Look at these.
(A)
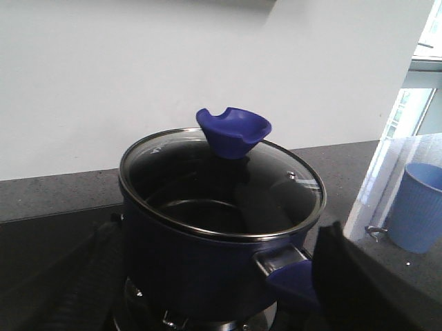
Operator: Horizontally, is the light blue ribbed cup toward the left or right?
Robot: right
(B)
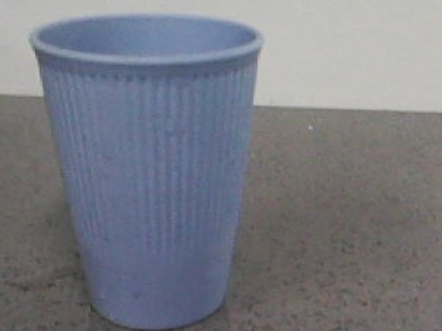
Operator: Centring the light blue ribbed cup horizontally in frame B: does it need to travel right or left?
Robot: right
